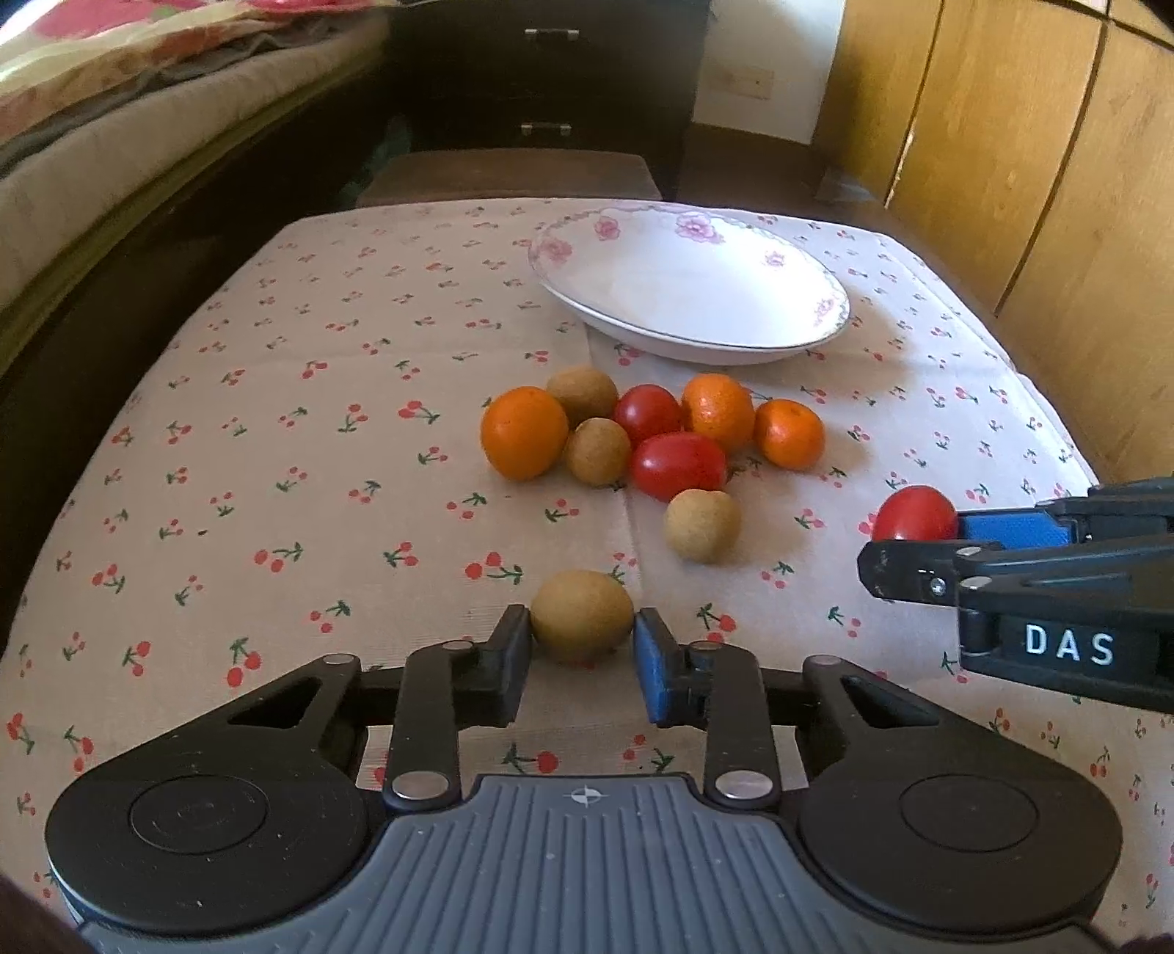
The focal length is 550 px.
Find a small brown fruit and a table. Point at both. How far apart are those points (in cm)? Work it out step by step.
Small brown fruit: at (582, 615), depth ~ 14.6 cm
Table: at (294, 456), depth ~ 20.9 cm
Offset across the image ~ 13.2 cm
Depth offset = 20.9 - 14.6 = 6.3 cm
Total distance = sqrt(offset across the image**2 + depth offset**2) = sqrt(13.2**2 + 6.3**2) = 14.6 cm
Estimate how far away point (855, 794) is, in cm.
5.3
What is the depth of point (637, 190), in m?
0.451
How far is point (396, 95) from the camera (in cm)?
75.0
